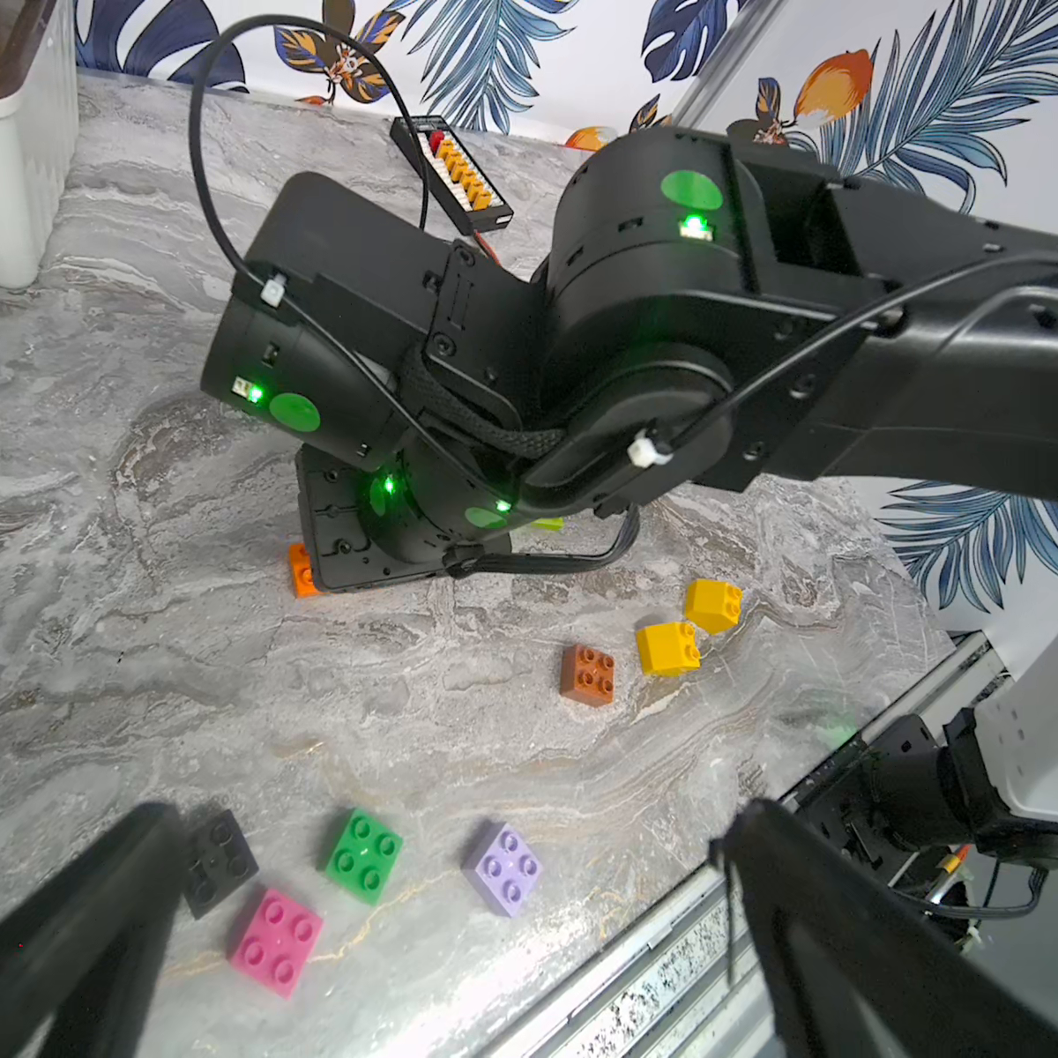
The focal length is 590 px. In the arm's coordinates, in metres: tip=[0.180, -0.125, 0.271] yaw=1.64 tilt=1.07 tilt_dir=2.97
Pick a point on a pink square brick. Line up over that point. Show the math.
Pink square brick: pixel (283, 931)
Spot straight below the gripper: (256, 871)
Gap right in the picture ≈ 0.017 m
Gap up in the picture ≈ -0.023 m
Picture right, in the arm's axes = (cos(yaw), sin(yaw)) = (cos(1.64), sin(1.64)) = (-0.069, 0.998)
Picture up, in the arm's axes = (-sin(yaw), cos(yaw)) = (-0.998, -0.069)
Move = gap right × picture right + gap up × picture up = 0.017 × (-0.069, 0.998) + (-0.023) × (-0.998, -0.069) = (0.022, 0.019) m
New position = tip + move = (0.180, -0.125) + (0.022, 0.019) = (0.202, -0.106) m
Distance to move = √(0.022² + 0.019²) = 0.029 m
Lined up before moving (within 0.02 m)? 0.029 ≥ 0.02, so no
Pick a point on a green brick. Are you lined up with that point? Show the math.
Green brick: pixel (365, 853)
Spot straight below the gripper: (256, 871)
Gap right in the picture ≈ 0.054 m
Gap up in the picture ≈ 0.007 m
Picture right, in the arm's axes = (cos(yaw), sin(yaw)) = (cos(1.64), sin(1.64)) = (-0.069, 0.998)
Picture up, in the arm's axes = (-sin(yaw), cos(yaw)) = (-0.998, -0.069)
Move = gap right × picture right + gap up × picture up = 0.054 × (-0.069, 0.998) + 0.007 × (-0.998, -0.069) = (-0.011, 0.053) m
New position = tip + move = (0.180, -0.125) + (-0.011, 0.053) = (0.169, -0.072) m
Distance to move = √((-0.011)² + 0.053²) = 0.054 m
Lined up (within 0.02 m)? 0.054 ≥ 0.02, so no
